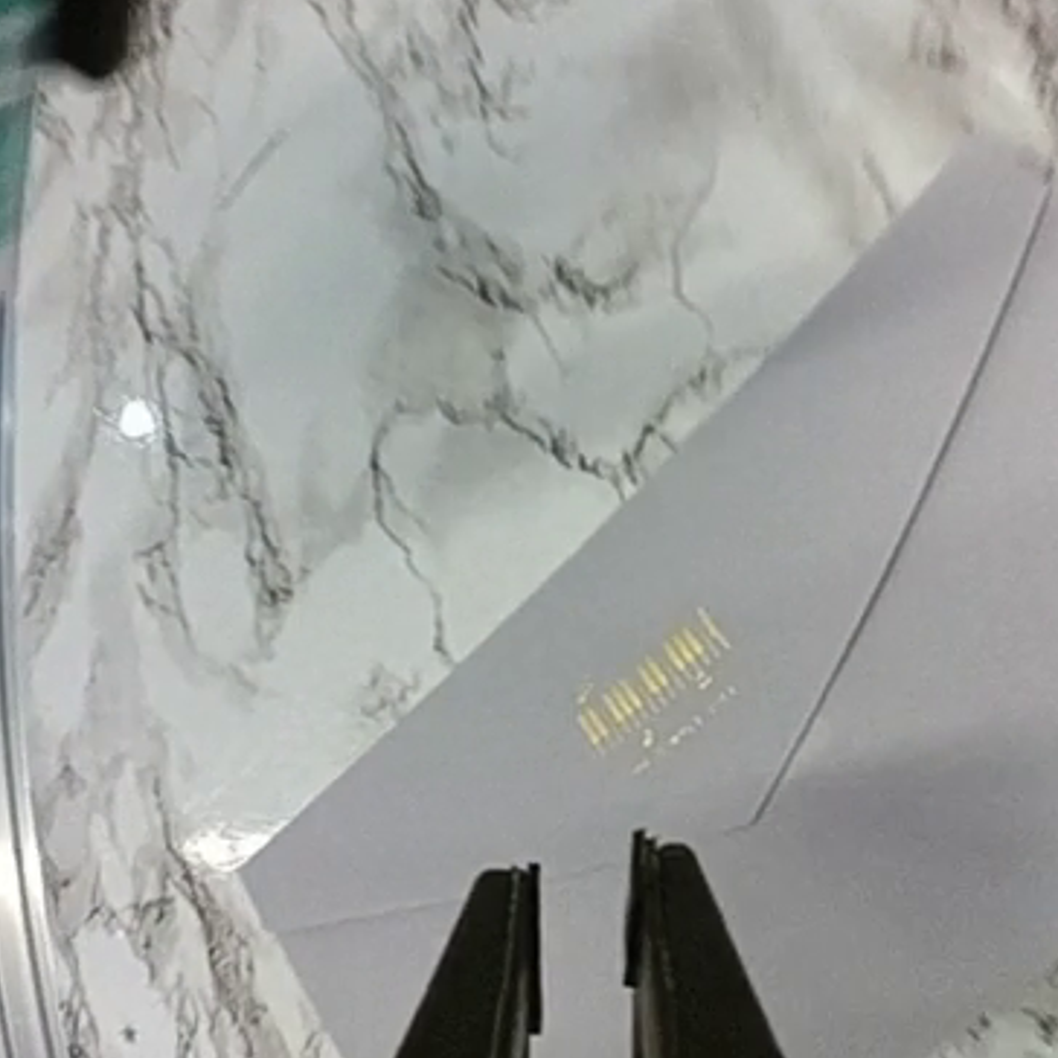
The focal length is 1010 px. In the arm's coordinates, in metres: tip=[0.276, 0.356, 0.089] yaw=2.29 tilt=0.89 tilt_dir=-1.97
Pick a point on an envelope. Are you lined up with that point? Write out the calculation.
Envelope: pixel (1007, 579)
Where the gripper would land if lowered vertically: (764, 832)
Gap right in the picture ≈ 0.044 m
Gap up in the picture ≈ 0.038 m
Picture right, in the arm's axes = (cos(yaw), sin(yaw)) = (cos(2.29), sin(2.29)) = (-0.659, 0.752)
Picture up, in the arm's axes = (-sin(yaw), cos(yaw)) = (-0.752, -0.659)
Move = gap right × picture right + gap up × picture up = 0.044 × (-0.659, 0.752) + 0.038 × (-0.752, -0.659) = (-0.058, 0.008) m
New position = tip + move = (0.276, 0.356) + (-0.058, 0.008) = (0.218, 0.364) m
Length of the move = √((-0.058)² + 0.008²) = 0.059 m
Lined up (within 0.02 m)? 0.059 ≥ 0.02, so no
